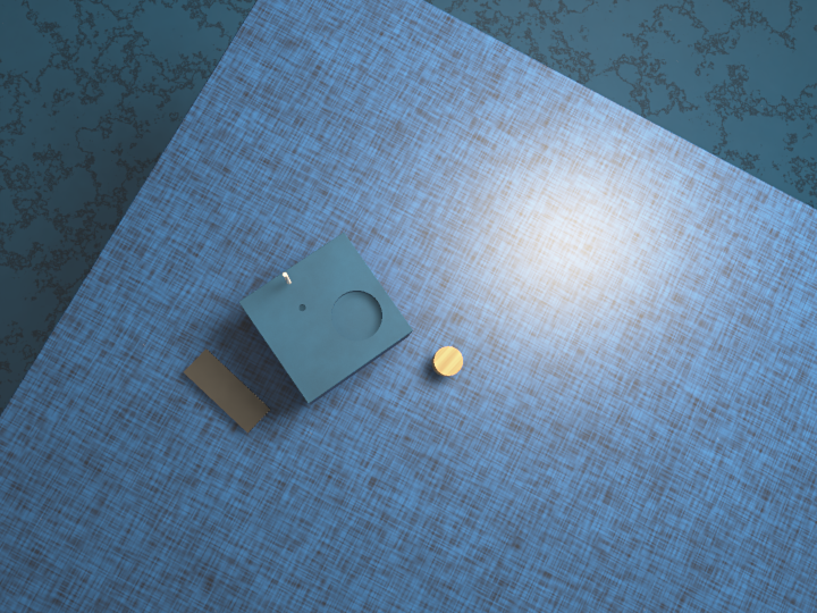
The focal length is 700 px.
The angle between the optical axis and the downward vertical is 9 degrees.
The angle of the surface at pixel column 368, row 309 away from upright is 90 degrees.
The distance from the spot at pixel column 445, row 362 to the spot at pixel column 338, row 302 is 14 cm.
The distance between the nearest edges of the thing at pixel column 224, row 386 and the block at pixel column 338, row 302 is 4 cm.
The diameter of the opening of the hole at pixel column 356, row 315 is 5 cm.
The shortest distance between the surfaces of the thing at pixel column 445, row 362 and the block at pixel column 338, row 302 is 4 cm.
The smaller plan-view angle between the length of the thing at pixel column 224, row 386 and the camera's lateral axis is 43 degrees.
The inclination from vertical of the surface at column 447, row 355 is 90 degrees.
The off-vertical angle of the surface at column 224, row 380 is 90 degrees.
